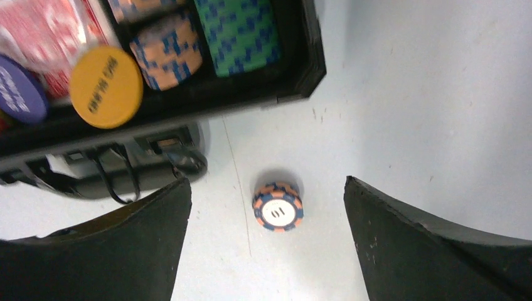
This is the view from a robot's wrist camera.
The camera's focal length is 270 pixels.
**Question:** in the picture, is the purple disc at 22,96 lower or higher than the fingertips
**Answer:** Higher.

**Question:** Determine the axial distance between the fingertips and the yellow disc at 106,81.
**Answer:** 5.0 centimeters.

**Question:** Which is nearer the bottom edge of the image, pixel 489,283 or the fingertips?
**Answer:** Pixel 489,283.

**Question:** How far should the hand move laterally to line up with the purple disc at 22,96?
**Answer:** Left 15.4 centimeters.

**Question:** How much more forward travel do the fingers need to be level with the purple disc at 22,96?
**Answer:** 5.2 centimeters.

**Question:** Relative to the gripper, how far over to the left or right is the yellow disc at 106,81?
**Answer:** Left 9.4 centimeters.

